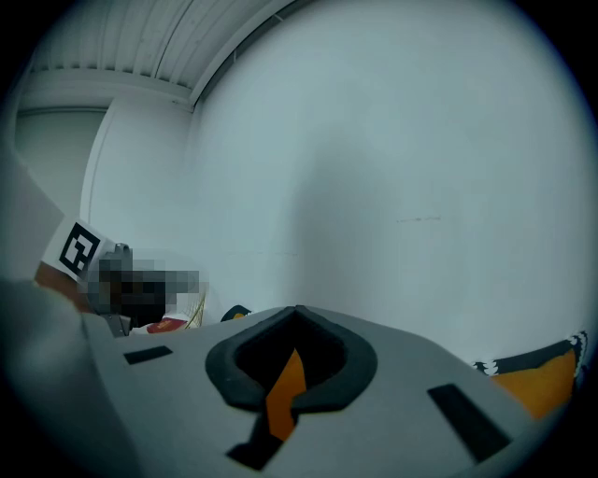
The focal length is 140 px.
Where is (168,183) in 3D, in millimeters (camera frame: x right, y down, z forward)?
(-1244, -500, 1058)

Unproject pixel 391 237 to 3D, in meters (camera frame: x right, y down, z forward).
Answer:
(0.227, 0.007, 0.300)

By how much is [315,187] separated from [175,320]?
3.849 ft

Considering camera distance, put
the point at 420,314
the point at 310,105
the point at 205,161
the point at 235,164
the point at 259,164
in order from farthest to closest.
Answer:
the point at 205,161, the point at 235,164, the point at 259,164, the point at 310,105, the point at 420,314

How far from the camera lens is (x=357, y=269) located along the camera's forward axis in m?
0.352

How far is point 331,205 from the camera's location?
39.1cm

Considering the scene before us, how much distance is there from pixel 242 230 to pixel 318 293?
0.441 meters

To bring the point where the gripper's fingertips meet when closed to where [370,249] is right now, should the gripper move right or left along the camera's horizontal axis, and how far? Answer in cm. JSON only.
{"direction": "right", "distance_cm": 19.3}

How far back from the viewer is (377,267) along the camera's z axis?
321 mm

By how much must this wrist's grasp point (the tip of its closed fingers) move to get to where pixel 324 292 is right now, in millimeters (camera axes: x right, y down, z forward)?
(93, 124, 304)

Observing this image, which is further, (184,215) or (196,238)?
(184,215)

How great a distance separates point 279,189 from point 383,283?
1.450ft

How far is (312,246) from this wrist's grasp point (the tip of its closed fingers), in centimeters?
33.1

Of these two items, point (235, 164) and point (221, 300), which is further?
point (221, 300)

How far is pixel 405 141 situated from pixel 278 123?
0.475 m

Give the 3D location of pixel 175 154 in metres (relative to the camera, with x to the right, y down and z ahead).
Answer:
(-1.278, -0.847, 1.100)

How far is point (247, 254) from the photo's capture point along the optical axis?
0.628m

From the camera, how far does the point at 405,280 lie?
0.926ft

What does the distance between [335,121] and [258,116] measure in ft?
1.480

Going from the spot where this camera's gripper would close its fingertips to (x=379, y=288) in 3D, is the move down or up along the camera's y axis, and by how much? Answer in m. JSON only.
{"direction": "down", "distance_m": 0.082}

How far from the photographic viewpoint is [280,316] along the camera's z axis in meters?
0.093

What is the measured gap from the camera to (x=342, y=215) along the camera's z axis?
372 millimetres

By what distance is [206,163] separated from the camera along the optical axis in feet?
3.016

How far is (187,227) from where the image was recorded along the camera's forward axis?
3.746ft

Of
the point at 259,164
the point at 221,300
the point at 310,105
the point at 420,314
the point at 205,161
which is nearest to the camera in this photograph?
the point at 420,314

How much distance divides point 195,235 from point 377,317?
4.138 ft

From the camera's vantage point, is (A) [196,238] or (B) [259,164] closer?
(B) [259,164]
